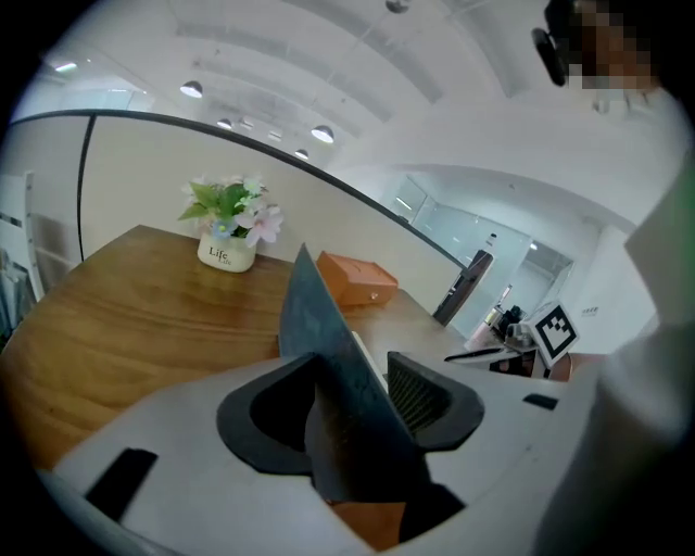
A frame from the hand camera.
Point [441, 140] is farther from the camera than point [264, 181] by 1.5 meters.
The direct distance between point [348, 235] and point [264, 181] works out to 0.3 meters.
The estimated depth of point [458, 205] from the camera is 3.2 meters.
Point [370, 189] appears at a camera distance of 3.4 meters.
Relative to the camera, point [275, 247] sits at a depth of 0.4 meters.
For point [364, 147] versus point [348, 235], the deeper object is point [364, 147].
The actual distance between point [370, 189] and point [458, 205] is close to 2.1 meters.
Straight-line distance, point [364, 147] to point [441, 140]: 2.2 meters.
